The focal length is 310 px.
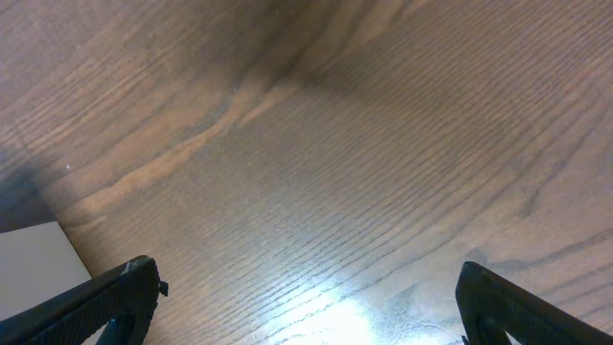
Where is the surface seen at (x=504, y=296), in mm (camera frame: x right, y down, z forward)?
(46, 29, 71)

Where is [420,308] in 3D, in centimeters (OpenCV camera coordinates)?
(9.2, 10.8, 24.4)

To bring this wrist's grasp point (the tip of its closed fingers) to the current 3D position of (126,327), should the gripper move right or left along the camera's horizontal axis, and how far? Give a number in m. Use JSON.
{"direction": "left", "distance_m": 0.048}

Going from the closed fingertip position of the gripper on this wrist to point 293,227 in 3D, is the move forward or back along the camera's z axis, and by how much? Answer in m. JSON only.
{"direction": "forward", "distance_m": 0.155}

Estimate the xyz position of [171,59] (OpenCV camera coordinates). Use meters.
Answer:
(-0.107, -0.091, 0.252)

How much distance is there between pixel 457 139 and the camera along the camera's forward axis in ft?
0.77

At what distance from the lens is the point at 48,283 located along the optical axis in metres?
0.23

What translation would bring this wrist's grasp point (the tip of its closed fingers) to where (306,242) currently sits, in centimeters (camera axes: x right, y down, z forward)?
(0.3, 2.3, 15.5)

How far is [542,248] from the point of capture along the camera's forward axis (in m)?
0.23

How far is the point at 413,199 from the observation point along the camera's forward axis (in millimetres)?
241

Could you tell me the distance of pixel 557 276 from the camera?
0.770 feet

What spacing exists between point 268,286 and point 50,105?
0.24 m

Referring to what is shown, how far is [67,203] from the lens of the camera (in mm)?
265

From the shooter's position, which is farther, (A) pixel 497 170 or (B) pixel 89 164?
(B) pixel 89 164

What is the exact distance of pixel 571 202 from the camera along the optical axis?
0.23 metres

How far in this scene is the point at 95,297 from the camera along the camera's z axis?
7.3 centimetres

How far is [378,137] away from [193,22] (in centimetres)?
17.4

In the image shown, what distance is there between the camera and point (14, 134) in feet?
0.87

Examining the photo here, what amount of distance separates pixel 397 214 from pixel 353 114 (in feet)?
0.28

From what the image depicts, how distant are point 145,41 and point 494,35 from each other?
274mm

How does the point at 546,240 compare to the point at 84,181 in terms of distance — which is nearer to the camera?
the point at 546,240

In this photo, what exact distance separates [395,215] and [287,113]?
0.12 m

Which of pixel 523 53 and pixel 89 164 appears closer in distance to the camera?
pixel 523 53

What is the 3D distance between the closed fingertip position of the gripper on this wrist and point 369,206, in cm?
15.8

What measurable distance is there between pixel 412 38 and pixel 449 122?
0.07m
